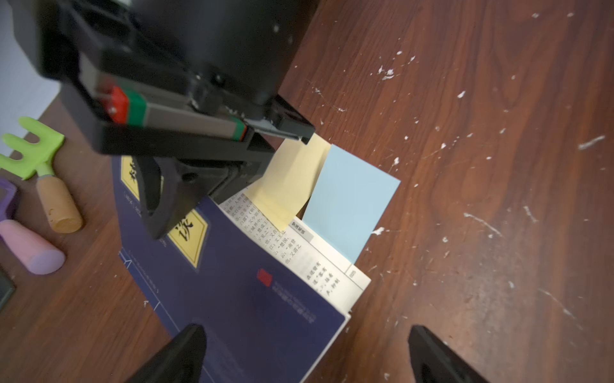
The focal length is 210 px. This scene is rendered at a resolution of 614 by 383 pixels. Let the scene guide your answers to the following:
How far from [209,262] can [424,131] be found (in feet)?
0.618

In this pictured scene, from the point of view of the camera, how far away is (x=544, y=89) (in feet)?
0.560

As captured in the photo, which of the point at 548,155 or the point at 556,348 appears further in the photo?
the point at 548,155

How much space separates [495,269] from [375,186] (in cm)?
9.3

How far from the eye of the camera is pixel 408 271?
0.153 meters

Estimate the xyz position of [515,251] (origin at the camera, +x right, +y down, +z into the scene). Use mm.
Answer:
(139, 29, 143)

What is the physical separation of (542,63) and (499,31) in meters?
0.046

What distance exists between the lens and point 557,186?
0.489 feet

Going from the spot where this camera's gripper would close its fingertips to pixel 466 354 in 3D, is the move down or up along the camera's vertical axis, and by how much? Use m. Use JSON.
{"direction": "down", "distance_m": 0.036}

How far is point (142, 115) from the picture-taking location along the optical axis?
0.061 meters

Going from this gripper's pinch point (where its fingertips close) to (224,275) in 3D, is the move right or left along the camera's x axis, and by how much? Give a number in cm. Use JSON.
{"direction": "left", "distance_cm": 4.7}

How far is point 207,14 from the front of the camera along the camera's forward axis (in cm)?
6.2

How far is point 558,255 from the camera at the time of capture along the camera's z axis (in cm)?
13.7

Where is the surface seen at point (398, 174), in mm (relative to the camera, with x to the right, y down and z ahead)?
(75, -23, 175)

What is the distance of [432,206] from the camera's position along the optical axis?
0.162m

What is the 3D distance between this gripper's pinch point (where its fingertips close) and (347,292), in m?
0.068

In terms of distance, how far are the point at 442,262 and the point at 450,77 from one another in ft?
0.504

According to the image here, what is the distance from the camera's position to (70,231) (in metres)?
0.225

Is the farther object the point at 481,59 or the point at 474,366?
the point at 481,59

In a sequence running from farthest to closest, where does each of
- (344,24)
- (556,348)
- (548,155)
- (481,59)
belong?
(344,24), (481,59), (548,155), (556,348)

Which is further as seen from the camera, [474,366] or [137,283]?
[137,283]

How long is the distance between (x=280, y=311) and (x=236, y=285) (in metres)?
0.030

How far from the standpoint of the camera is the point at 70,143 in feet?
0.951

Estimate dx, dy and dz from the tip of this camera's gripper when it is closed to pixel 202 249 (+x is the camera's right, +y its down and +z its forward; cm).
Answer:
(-6.2, -2.6, 3.1)

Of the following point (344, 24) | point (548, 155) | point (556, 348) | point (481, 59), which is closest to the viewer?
point (556, 348)

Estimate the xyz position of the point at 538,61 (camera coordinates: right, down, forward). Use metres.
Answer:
(0.192, -0.113, 0.179)

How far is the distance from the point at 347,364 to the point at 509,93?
23.5 cm
